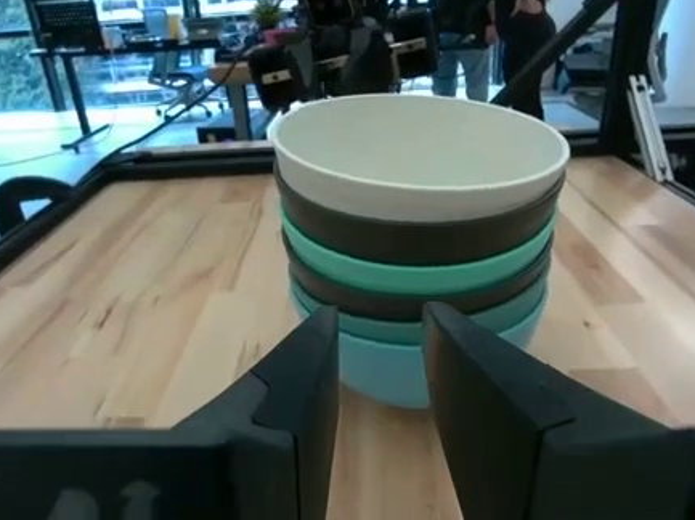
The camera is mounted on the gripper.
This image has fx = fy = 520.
Which of the white bowl near [397, 158] and the teal bowl near [440, 280] has the smaller distance to the fingertips?
A. the teal bowl
B. the white bowl
A
